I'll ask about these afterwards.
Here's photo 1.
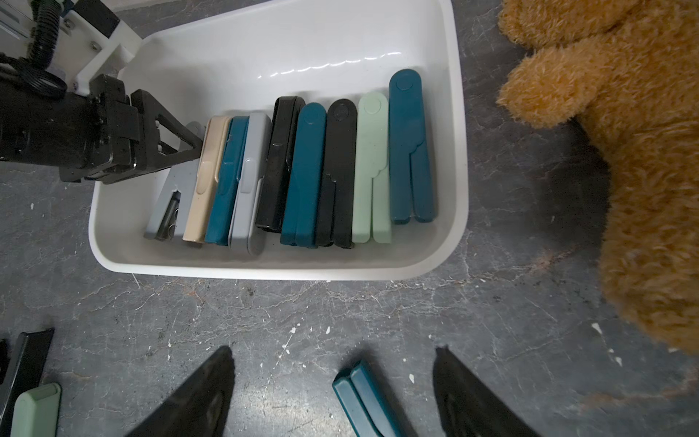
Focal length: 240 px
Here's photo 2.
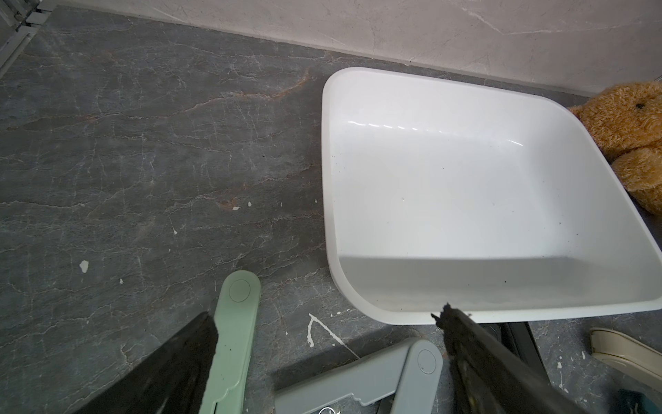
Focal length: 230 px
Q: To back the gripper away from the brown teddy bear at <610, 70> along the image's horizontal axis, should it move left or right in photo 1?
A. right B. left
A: B.
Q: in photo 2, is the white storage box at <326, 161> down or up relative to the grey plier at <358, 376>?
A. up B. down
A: A.
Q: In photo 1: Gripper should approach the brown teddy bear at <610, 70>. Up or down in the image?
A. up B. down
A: A.
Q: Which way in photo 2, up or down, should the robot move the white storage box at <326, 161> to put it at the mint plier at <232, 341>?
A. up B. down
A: B.
